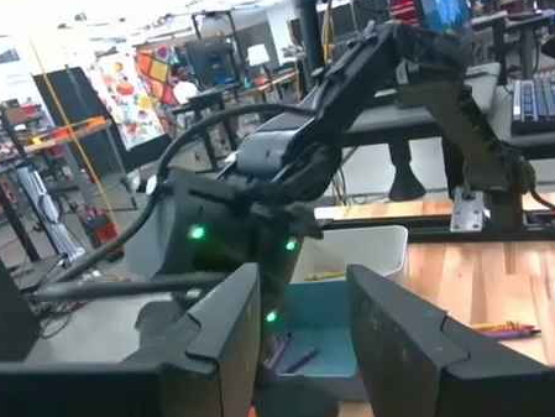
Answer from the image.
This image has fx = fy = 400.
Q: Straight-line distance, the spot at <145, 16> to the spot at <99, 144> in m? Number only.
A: 1.90
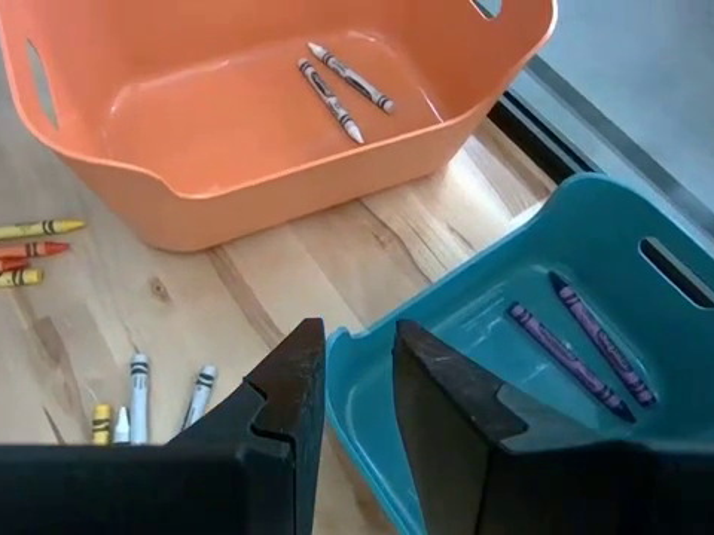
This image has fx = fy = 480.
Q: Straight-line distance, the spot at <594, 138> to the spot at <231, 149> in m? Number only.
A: 1.51
